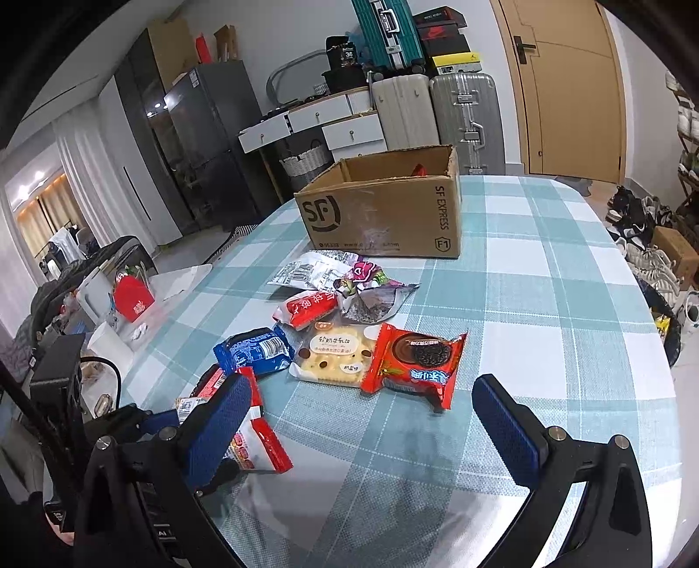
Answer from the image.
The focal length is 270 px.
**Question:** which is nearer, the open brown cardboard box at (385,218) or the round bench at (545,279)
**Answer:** the round bench

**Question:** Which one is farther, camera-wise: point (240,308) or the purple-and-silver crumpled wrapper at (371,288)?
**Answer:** point (240,308)

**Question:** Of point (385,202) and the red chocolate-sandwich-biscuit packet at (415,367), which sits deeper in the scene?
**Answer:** point (385,202)

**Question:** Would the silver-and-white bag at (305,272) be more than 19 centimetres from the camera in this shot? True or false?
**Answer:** true

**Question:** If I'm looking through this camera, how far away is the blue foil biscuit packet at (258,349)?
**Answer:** 23.0 centimetres

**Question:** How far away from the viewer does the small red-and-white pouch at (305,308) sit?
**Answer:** 25.7 centimetres

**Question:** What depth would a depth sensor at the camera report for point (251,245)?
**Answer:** 53.3 centimetres

